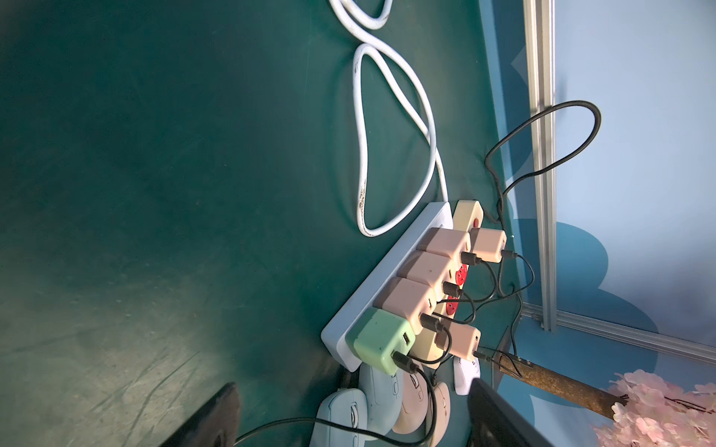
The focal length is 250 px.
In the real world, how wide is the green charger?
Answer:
About 4.7cm.
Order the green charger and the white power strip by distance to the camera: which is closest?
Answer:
The green charger sits closer.
